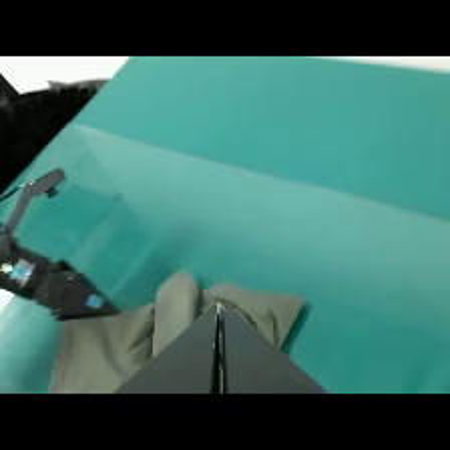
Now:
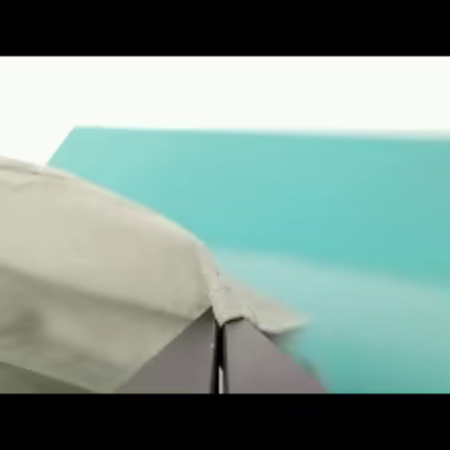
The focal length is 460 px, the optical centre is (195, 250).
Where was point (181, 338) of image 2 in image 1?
on the gripper
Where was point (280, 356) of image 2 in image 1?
on the gripper
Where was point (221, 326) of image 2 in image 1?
on the gripper
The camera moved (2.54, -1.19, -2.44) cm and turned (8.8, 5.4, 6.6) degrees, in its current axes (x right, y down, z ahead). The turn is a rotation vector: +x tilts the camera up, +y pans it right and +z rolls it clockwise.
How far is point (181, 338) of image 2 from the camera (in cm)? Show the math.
In image 1: it moves with the camera, so can't triangulate
Depth: about 13.5 cm
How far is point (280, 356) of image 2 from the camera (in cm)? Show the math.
In image 1: it moves with the camera, so can't triangulate
Depth: about 12.1 cm
